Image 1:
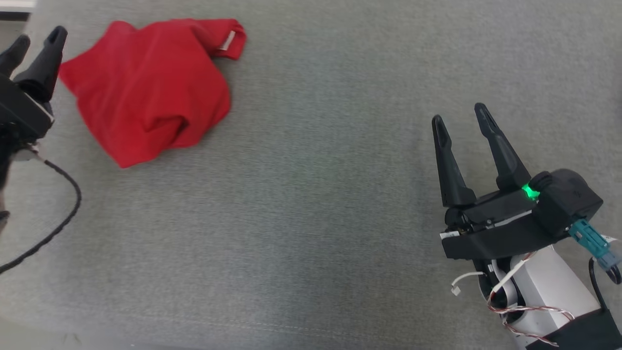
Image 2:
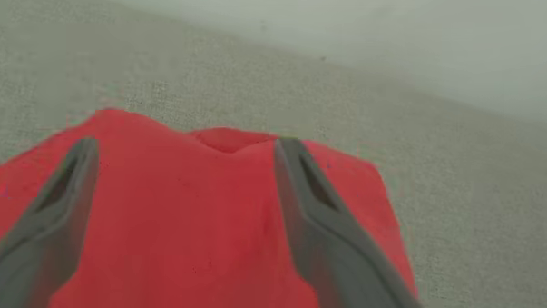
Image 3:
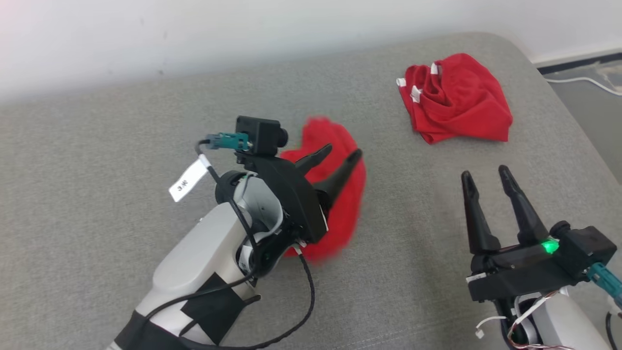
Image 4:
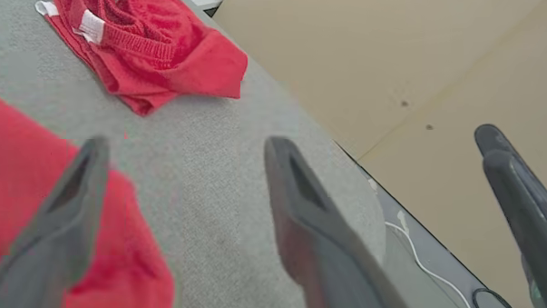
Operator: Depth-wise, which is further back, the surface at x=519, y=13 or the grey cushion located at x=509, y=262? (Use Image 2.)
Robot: The surface at x=519, y=13
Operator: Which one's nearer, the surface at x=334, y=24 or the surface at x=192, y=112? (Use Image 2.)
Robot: The surface at x=192, y=112
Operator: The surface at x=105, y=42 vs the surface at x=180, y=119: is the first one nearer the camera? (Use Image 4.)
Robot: Yes
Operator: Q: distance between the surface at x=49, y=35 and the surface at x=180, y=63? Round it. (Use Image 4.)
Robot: Around 5 in
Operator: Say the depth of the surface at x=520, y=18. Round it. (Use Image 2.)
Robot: Around 20 in
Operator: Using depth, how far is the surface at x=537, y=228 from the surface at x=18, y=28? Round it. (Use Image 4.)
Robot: Around 14 in
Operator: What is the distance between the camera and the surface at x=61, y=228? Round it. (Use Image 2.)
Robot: Around 3 in
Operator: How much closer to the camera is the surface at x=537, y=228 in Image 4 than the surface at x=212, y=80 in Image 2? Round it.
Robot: 7 in
